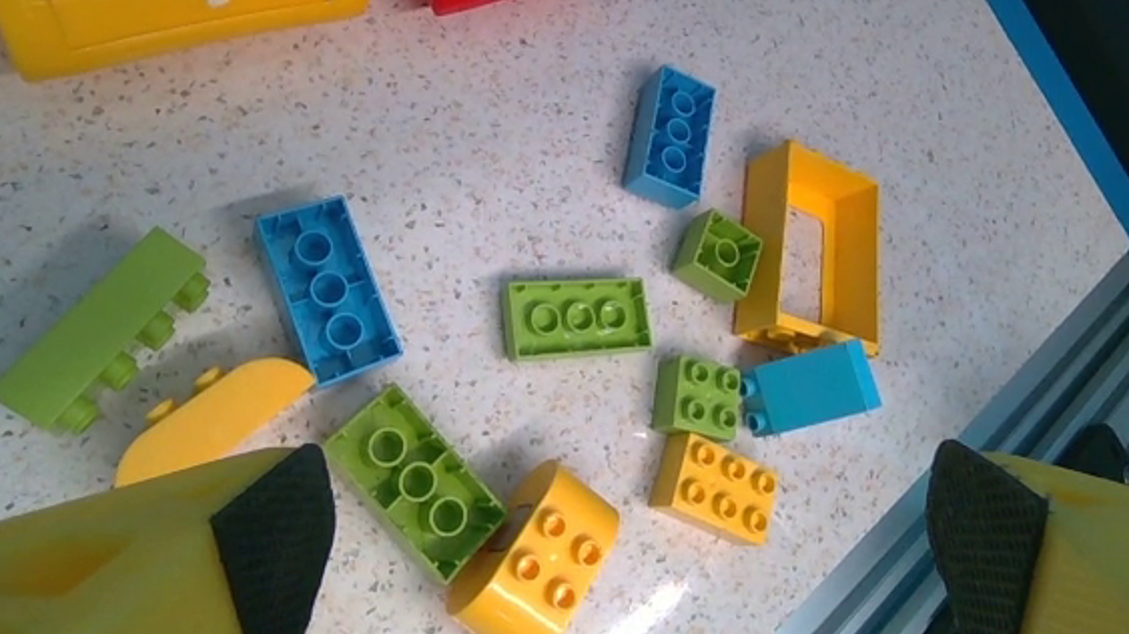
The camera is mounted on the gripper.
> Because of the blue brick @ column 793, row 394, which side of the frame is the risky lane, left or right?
right
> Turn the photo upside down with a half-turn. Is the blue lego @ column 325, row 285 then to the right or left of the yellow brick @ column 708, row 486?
right
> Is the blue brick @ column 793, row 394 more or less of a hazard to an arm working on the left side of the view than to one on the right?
less
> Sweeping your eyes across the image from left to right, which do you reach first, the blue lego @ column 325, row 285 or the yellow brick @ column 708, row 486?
the blue lego
